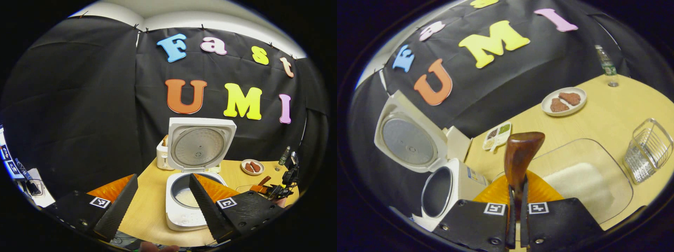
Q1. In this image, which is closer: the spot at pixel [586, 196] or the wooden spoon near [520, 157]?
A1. the wooden spoon near [520, 157]

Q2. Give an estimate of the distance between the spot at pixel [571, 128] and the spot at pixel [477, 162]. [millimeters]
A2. roughly 406 millimetres

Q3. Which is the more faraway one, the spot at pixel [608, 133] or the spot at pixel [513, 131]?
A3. the spot at pixel [513, 131]

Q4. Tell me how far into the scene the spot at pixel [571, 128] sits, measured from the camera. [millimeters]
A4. roughly 319 millimetres

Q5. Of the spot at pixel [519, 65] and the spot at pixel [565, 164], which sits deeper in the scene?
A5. the spot at pixel [519, 65]

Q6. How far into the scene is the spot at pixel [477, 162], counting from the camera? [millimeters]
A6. roughly 468 millimetres

